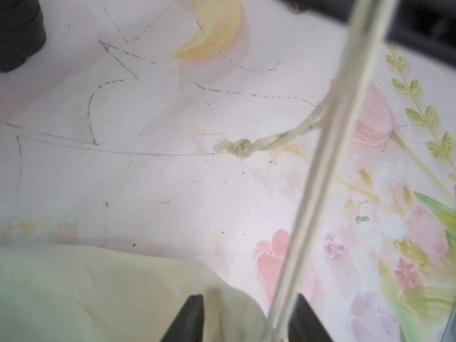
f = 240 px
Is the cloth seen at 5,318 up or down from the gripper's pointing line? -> Down.
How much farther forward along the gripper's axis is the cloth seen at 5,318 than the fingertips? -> 0.038 m.
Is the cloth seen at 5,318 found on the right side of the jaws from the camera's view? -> No.
